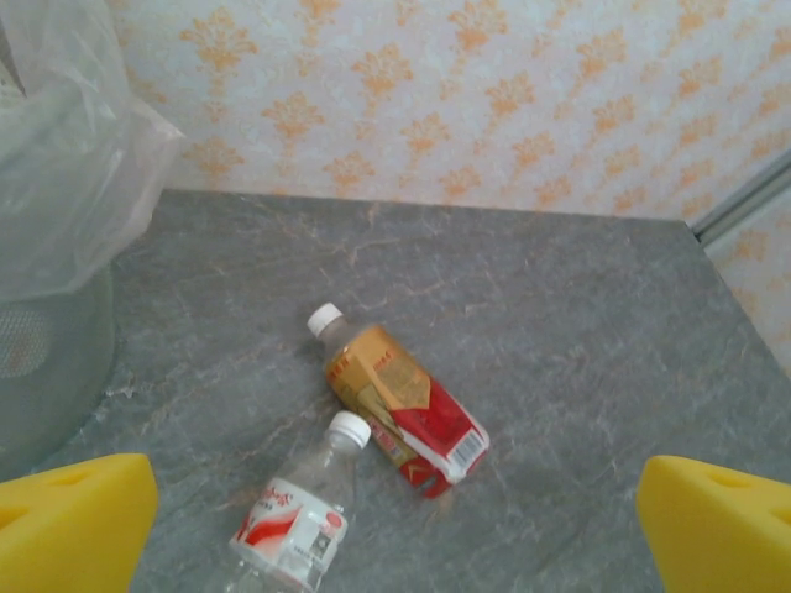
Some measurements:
- Placing cropped thumbnails of the red label @ <435, 423> and the red-white label @ <297, 525> side by side in their original left-to-right order, which would be at the left end, the red label @ <435, 423> or the red-white label @ <297, 525>?
- the red-white label
- Trimming the picture from its left side, which would disappear sooner: the red-white label @ <297, 525> or the red label @ <435, 423>?
- the red-white label
